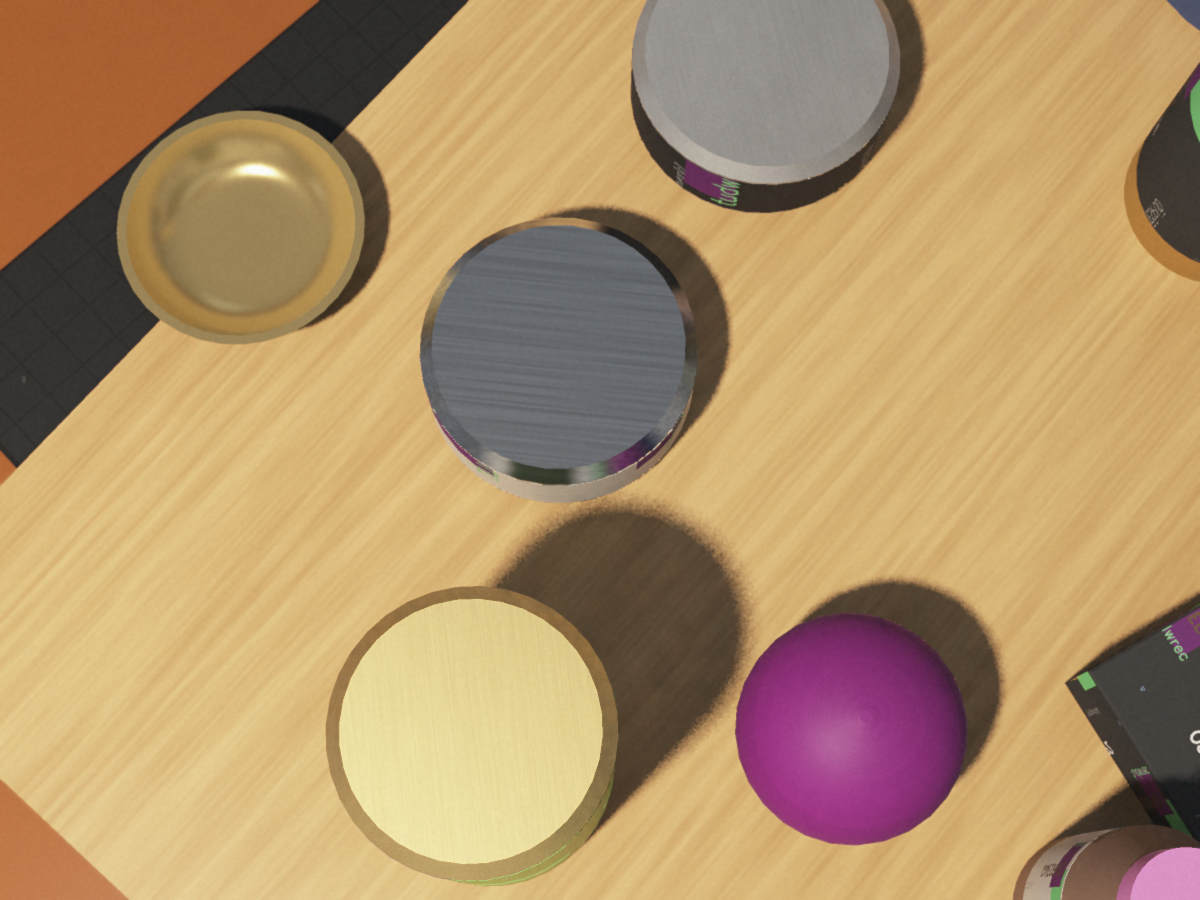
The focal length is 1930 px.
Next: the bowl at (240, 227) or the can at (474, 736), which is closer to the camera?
The can.
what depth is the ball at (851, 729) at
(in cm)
Approx. 52.7cm.
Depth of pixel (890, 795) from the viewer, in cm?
Approx. 53.1cm.
